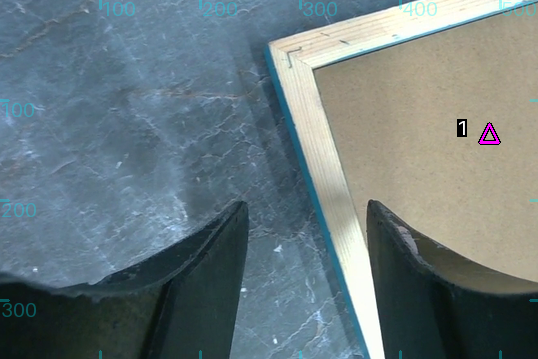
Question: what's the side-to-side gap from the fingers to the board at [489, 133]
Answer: 94 millimeters to the right

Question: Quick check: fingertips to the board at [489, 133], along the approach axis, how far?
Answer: 46 millimeters

